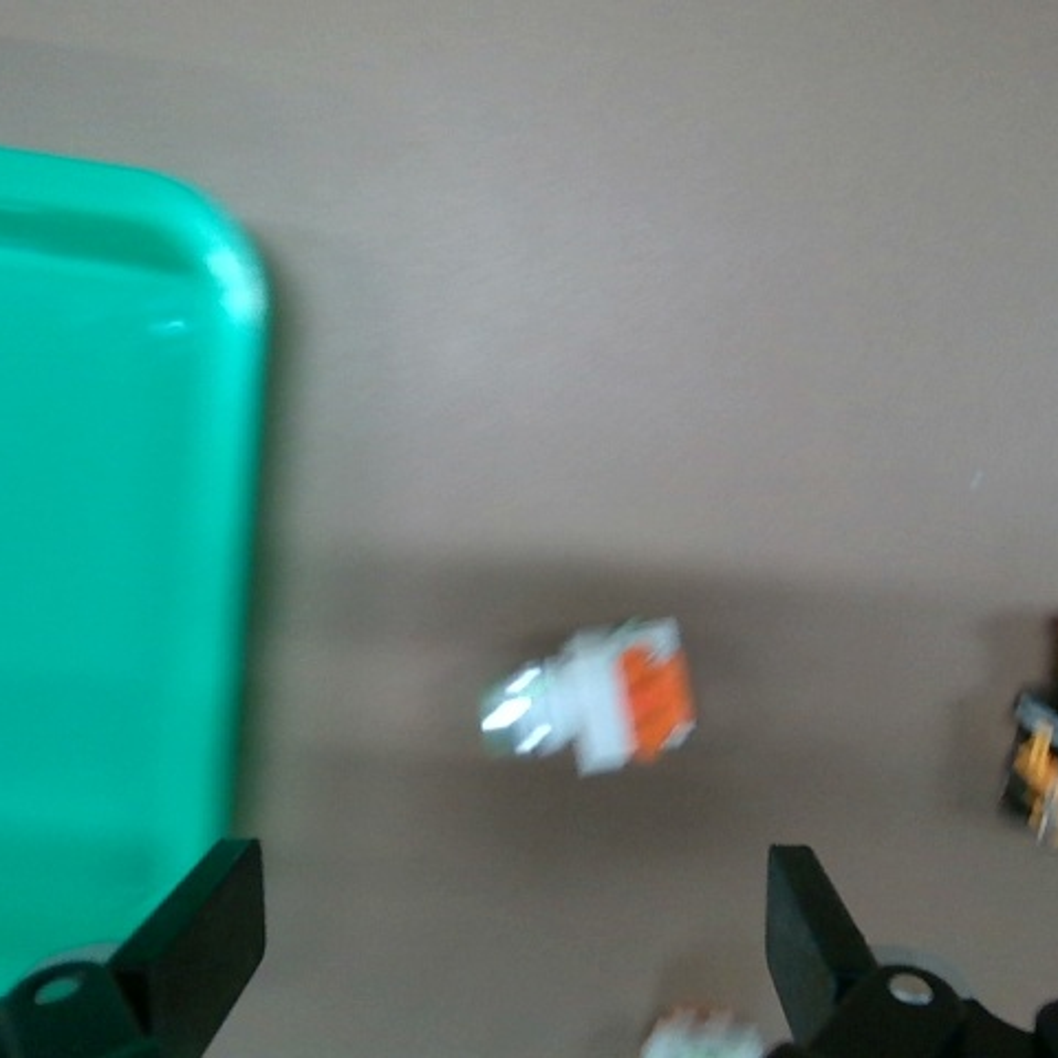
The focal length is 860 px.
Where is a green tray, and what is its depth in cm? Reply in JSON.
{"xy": [62, 314], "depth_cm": 27.1}
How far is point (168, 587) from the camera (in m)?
0.284
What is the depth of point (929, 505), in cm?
29.0
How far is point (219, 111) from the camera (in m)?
0.264
